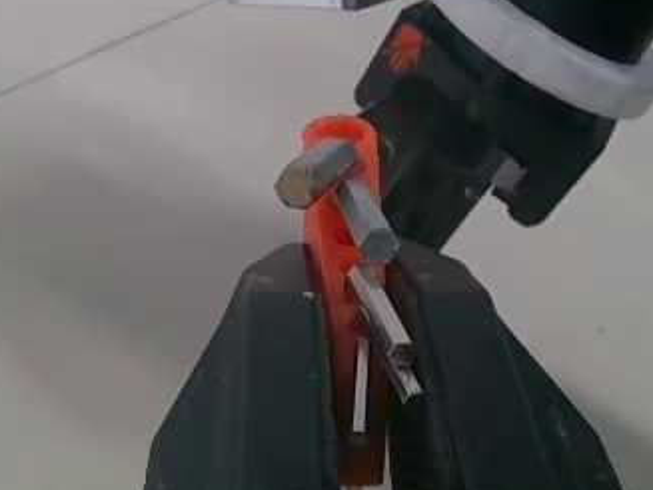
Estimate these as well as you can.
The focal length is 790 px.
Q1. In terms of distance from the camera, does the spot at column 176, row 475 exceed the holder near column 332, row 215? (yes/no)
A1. No.

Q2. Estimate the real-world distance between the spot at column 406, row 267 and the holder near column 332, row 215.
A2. About 0.4 inches.

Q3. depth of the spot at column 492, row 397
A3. About 2.7 inches.

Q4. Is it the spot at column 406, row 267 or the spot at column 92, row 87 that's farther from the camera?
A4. The spot at column 92, row 87.

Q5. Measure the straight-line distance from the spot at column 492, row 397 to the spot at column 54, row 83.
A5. About 11.2 inches.

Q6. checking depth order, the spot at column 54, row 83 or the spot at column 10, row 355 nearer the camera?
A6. The spot at column 10, row 355.

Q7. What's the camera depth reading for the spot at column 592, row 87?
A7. About 6.5 inches.

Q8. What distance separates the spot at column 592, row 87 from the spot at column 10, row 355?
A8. About 6.3 inches.

